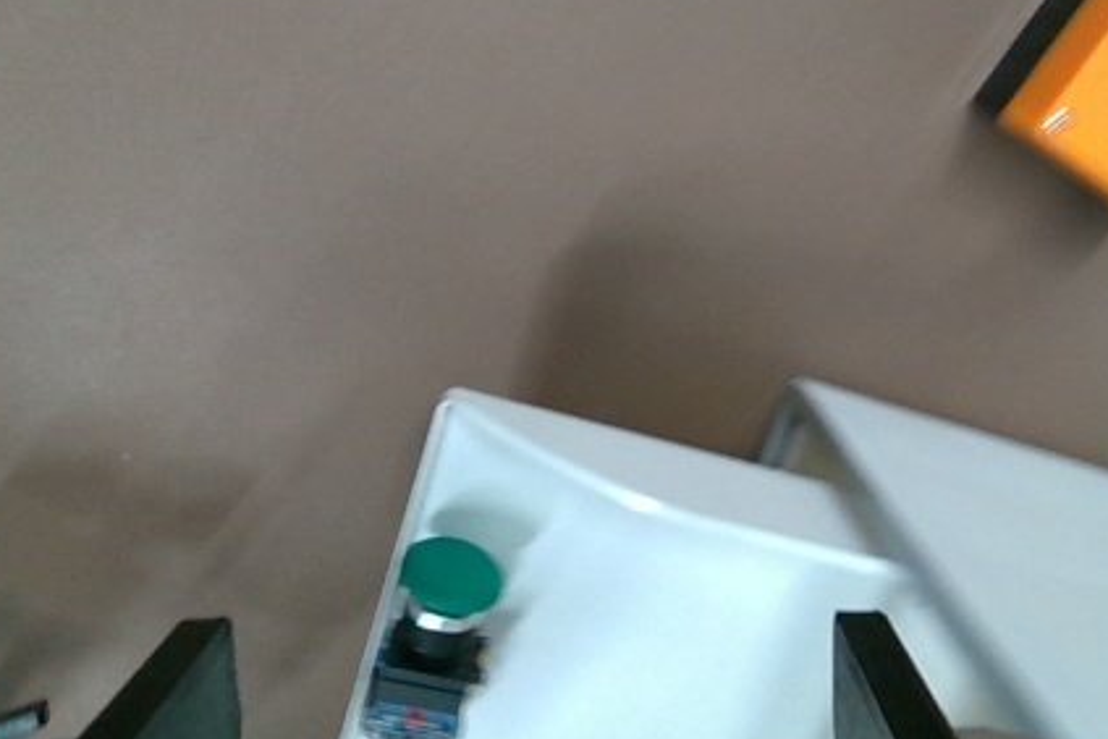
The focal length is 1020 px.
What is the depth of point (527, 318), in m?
0.44
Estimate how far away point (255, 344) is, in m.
0.43
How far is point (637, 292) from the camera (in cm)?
43.8
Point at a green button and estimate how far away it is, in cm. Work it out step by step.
Pixel: (451, 575)
Edge pixels: (402, 577), (501, 577)
Size in the image = 501 − 402 = 99 px
True size ≈ 3.4 cm
Depth = focal length × true size / size in the image = 1020 × 3.4 / 99 = 35.0 cm
